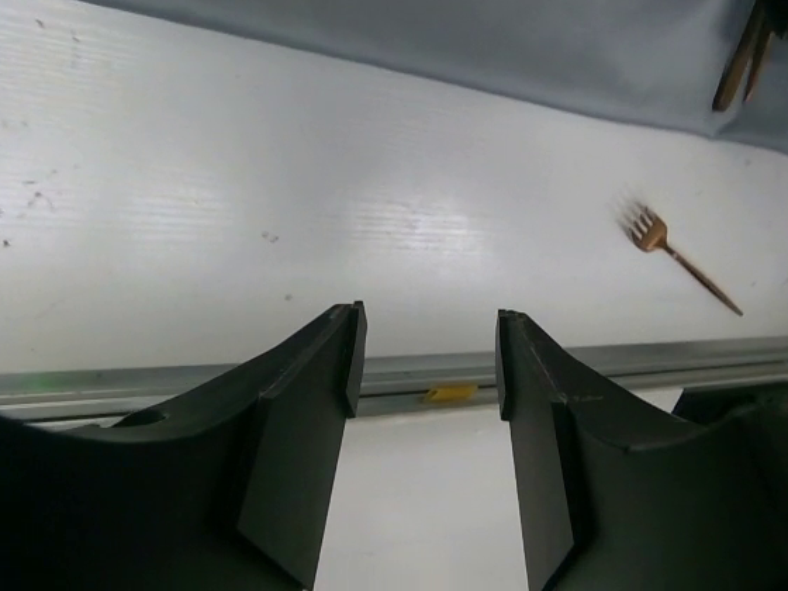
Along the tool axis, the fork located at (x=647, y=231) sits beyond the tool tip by 19.4 centimetres.
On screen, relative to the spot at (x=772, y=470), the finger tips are higher.
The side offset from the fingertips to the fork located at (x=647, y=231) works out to 15.1 centimetres to the right.
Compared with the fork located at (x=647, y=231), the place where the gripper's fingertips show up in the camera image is lower.
